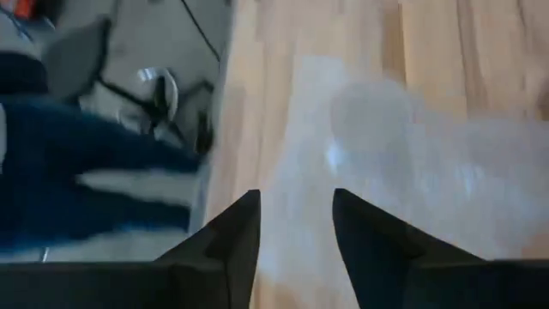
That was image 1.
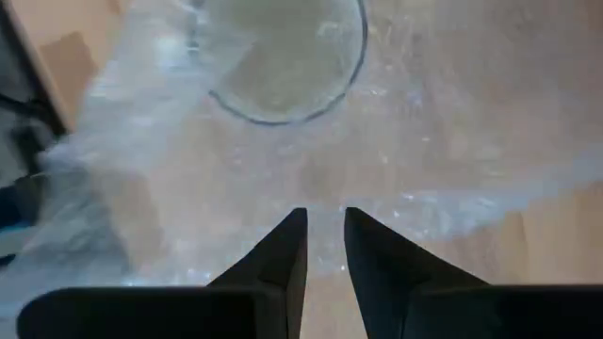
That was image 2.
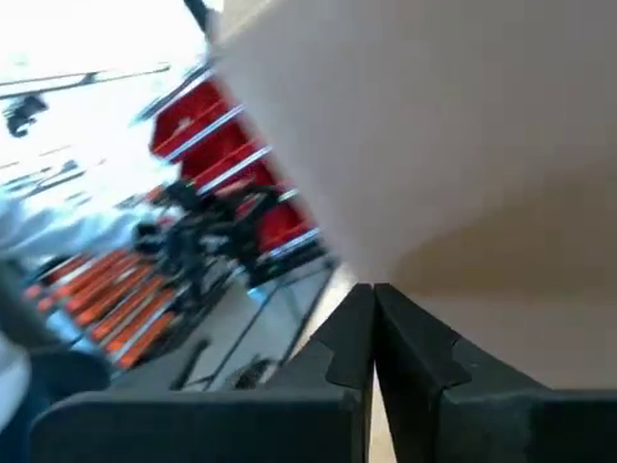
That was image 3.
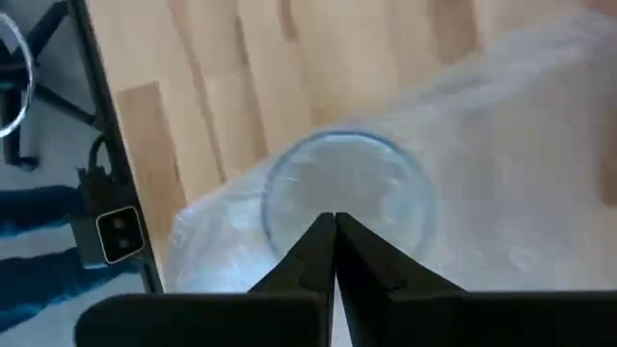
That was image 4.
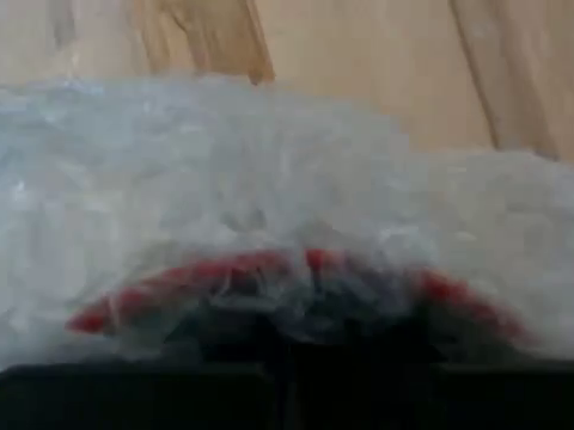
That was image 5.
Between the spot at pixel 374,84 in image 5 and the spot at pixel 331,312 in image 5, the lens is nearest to the spot at pixel 331,312 in image 5.
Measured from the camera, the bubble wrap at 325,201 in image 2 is 27.0 centimetres away.
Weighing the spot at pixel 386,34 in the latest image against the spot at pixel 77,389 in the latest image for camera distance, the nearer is the spot at pixel 77,389 in the latest image.
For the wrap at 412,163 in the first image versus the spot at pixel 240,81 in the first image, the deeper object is the spot at pixel 240,81 in the first image.
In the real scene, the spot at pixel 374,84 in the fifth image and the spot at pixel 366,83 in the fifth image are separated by 0.3 centimetres, point to point.
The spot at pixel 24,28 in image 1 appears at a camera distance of 250.4 centimetres.
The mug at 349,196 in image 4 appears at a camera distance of 24.7 centimetres.
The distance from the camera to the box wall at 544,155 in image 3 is 9.3 centimetres.
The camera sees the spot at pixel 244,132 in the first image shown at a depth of 48.5 centimetres.
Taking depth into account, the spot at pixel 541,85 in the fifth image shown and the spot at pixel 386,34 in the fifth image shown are 4.9 centimetres apart.
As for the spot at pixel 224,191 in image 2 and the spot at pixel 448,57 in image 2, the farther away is the spot at pixel 224,191 in image 2.
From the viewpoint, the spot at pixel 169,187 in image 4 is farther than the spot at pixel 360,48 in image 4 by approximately 4.5 centimetres.
